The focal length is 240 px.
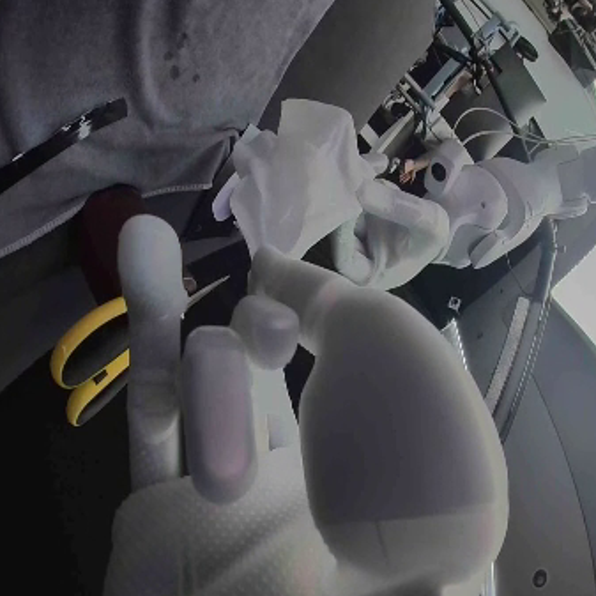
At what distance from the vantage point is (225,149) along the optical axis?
0.27 metres

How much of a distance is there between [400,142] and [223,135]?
5.220 ft

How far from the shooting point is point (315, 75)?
0.31m

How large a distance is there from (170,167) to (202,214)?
10.9 cm

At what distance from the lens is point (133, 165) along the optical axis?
18.0cm

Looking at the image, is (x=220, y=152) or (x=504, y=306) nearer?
(x=220, y=152)

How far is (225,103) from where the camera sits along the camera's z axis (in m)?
0.23

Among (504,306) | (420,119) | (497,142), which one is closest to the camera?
(497,142)

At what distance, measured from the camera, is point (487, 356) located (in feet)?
4.87

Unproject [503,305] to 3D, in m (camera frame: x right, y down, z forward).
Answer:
(1.826, -0.009, 1.648)

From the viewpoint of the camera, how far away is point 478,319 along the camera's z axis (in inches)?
71.85

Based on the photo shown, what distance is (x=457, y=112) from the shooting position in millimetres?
1046

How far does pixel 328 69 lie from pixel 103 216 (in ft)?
1.15

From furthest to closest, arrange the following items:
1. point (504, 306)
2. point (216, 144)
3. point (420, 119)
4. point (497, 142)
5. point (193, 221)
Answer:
point (504, 306)
point (420, 119)
point (497, 142)
point (193, 221)
point (216, 144)

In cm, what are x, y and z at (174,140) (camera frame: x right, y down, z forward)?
(-12.2, -12.8, 20.3)

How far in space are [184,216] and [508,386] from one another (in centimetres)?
80.3

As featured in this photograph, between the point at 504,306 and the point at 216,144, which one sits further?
the point at 504,306

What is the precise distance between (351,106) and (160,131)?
42.6 centimetres

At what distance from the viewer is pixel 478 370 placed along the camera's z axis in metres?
1.48

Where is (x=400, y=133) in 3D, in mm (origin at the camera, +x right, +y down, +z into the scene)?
(638, -862, 1325)

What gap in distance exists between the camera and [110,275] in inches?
6.10

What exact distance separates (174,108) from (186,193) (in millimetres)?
106
